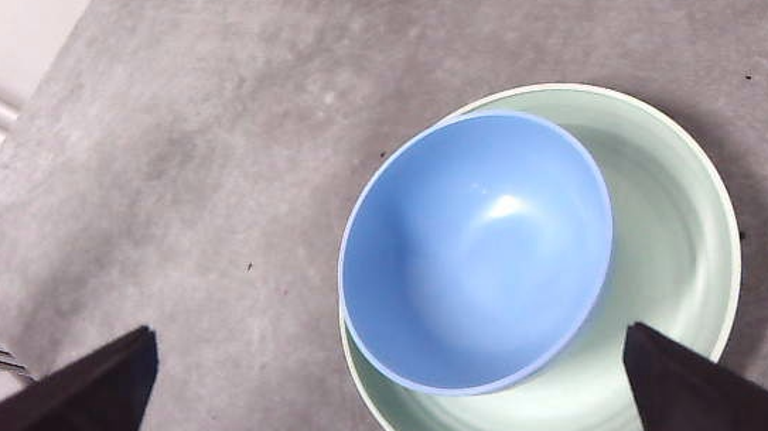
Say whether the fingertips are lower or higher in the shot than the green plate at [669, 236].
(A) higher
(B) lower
B
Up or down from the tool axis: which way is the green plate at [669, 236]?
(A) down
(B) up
A
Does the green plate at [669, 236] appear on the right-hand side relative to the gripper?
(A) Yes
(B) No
A
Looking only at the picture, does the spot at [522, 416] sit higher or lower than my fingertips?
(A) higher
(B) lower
B
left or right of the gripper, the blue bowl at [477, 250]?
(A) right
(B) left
A
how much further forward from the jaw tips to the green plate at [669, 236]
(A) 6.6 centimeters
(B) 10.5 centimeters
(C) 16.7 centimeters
C
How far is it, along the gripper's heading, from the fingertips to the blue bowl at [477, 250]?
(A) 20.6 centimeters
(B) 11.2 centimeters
A
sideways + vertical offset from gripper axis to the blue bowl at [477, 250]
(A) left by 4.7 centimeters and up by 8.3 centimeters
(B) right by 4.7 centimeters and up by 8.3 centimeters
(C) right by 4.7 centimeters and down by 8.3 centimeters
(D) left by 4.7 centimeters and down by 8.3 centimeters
C
